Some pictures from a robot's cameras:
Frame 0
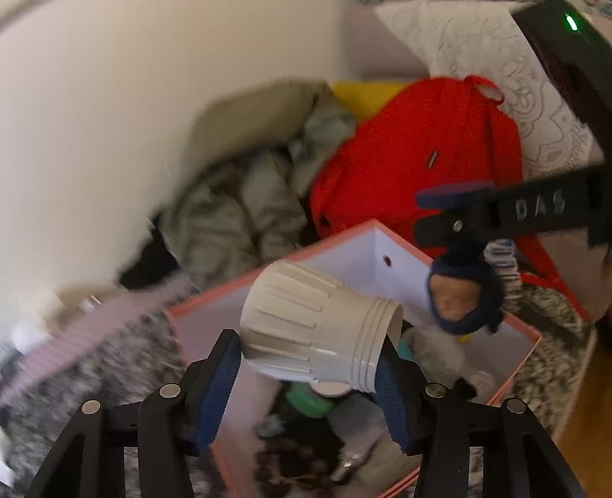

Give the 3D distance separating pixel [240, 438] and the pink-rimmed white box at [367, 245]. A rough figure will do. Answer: roughly 38 centimetres
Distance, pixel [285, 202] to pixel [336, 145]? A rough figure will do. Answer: roughly 16 centimetres
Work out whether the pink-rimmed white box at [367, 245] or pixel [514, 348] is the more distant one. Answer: the pink-rimmed white box at [367, 245]
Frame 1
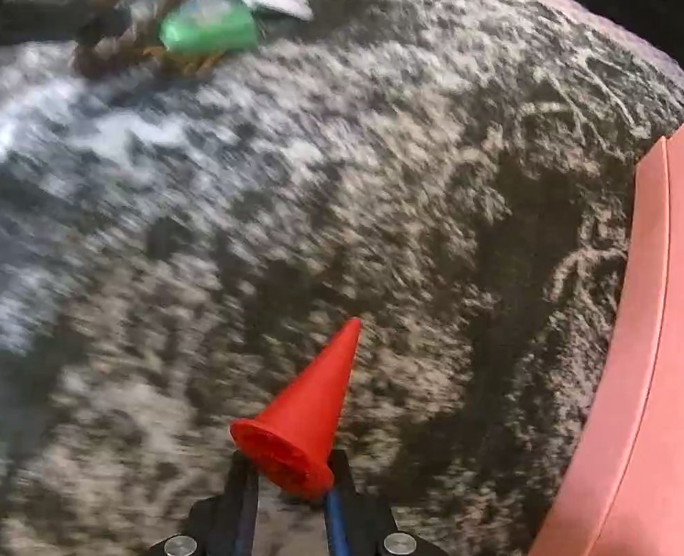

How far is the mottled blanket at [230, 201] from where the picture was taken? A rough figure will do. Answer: roughly 17 centimetres
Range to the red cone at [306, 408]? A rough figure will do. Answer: roughly 10 centimetres
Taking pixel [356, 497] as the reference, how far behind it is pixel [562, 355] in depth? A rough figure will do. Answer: roughly 6 centimetres
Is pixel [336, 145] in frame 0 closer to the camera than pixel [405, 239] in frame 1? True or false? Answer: false
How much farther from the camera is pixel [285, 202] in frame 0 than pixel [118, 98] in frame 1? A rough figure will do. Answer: 29 centimetres
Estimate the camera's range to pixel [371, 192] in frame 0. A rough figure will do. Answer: roughly 48 centimetres
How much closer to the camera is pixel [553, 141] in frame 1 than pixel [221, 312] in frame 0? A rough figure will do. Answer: 16 centimetres
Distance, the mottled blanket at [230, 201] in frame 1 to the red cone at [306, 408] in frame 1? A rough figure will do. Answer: roughly 10 centimetres
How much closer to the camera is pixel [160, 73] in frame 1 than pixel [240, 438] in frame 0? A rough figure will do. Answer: 7 centimetres
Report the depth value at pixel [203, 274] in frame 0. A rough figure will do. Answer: roughly 46 centimetres
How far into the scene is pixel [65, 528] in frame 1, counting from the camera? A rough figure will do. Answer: roughly 11 centimetres
